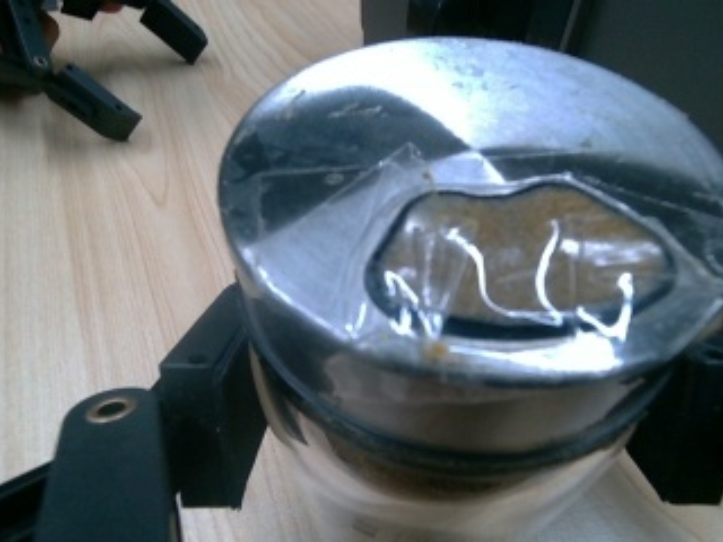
<question>Point (145, 86) nearer to the lens than point (62, 247)?</question>
<answer>no</answer>
<question>Point (62, 398) nearer to the lens than point (251, 77)?</question>
<answer>yes</answer>
<question>Point (204, 98) nearer to the lens than point (3, 364)?</question>
<answer>no</answer>
<question>At what distance from the camera does point (157, 348) appear?</question>
<answer>around 188 millimetres</answer>
